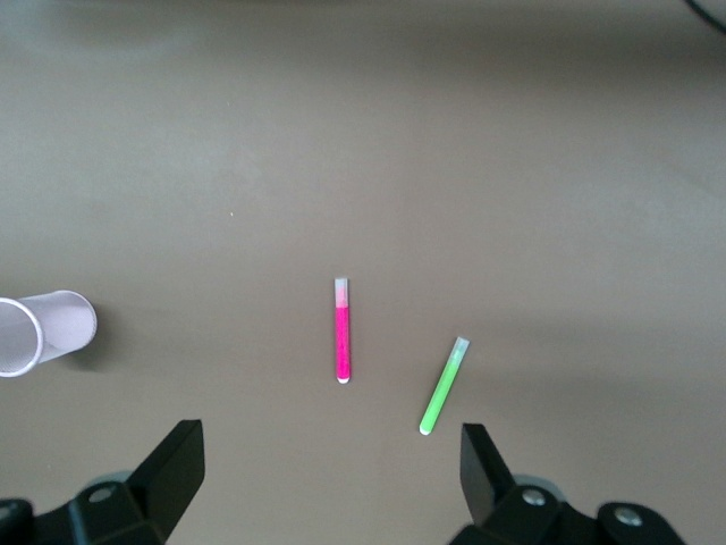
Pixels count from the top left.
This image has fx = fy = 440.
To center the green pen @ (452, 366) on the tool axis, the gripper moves 12.1 cm right and 9.8 cm down.
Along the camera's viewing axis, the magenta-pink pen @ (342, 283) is 54.7 cm out.
